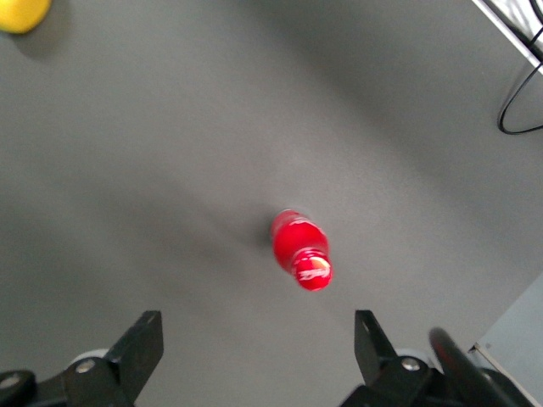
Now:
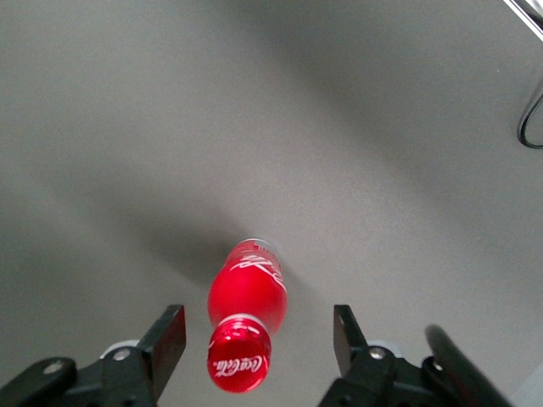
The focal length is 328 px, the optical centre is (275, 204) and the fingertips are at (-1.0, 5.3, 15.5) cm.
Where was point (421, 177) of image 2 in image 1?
[421, 159]
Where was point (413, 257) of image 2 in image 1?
[415, 221]
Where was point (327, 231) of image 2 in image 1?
[348, 202]
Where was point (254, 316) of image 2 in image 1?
[315, 247]
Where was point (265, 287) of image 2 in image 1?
[315, 233]
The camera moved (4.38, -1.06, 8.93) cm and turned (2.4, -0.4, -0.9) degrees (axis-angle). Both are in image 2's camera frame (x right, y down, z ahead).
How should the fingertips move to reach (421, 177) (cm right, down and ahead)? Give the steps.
Match in image 1: (421, 159)
Lens distortion: small
Without the rotation = (421, 159) rotated by (-2.4, 0.4, 0.9) degrees = (424, 175)
Shift in x = 424 - 421 = 3 px, too small to triangulate
Estimated depth ≈ 33.1 cm
Right of the camera = (x - centre x) × depth / focal length = (421 - 275) × 33.1 / 328 = 14.7 cm
Down from the camera = (y - centre y) × depth / focal length = (177 - 204) × 33.1 / 328 = -2.7 cm
Offset = (right, down, depth) - fingertips = (14.7, -2.7, 33.1) - (-1.0, 5.3, 15.5) = (15.7, -8.0, 17.6) cm
Between the fingers? no
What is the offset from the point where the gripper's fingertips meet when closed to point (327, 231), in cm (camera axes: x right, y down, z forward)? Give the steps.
Match in image 1: (348, 202)
Lens distortion: small
Without the rotation = (348, 202) rotated by (-2.4, 0.4, 0.9) degrees = (350, 217)
Shift in x = 350 - 327 = 23 px
Pixels from centre = 350 - 275 = 75 px
Depth = (focal length × move right - pixels from centre × move ahead) / shift = (328 × 4.38 - 75 × 8.93) / 23 = (1436.64 - 669.75) / 23 = 766.89 / 23 = 33.3 cm
Right of the camera = (x - centre x) × depth / focal length = (327 - 275) × 33.3 / 328 = 5.3 cm
Down from the camera = (y - centre y) × depth / focal length = (231 - 204) × 33.3 / 328 = 2.7 cm
Offset = (right, down, depth) - fingertips = (5.3, 2.7, 33.3) - (-1.0, 5.3, 15.5) = (6.3, -2.6, 17.8) cm
Between the fingers? no
